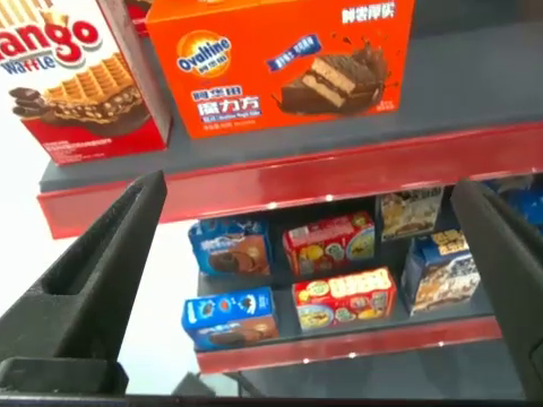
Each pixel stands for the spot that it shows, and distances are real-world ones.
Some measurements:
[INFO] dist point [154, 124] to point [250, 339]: 40.4 cm
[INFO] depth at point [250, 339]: 56.9 cm
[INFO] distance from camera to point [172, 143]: 29.2 cm
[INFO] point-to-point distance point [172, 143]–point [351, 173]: 14.0 cm
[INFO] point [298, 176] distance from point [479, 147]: 13.7 cm
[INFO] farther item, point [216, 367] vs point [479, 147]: point [216, 367]
